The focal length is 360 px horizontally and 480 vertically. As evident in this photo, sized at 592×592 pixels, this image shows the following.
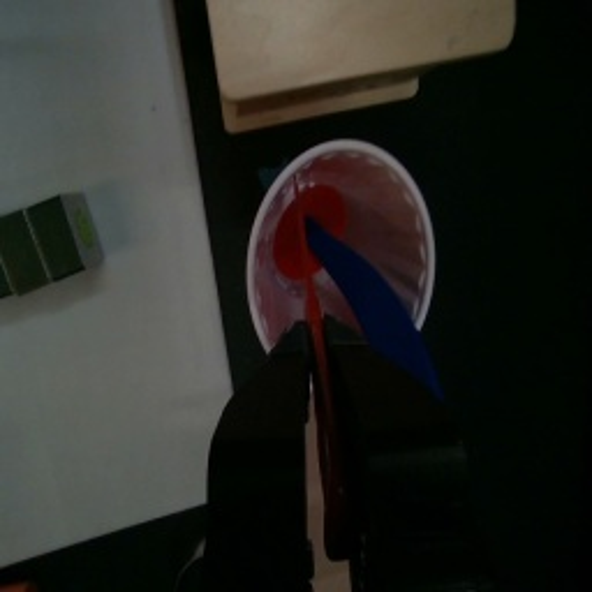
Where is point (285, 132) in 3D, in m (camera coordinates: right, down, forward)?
(-0.010, -0.097, 0.287)

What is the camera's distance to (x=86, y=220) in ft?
0.85

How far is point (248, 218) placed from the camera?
0.29m

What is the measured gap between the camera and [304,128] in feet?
0.95

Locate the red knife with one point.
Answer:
(329, 454)

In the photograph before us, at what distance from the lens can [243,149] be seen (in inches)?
11.14

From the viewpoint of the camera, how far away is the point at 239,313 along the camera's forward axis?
0.30 meters

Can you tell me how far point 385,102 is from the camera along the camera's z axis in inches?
11.67

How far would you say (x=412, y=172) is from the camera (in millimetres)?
312

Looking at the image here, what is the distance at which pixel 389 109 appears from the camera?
0.30 m

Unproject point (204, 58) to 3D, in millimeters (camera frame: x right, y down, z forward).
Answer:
(-70, -133, 267)
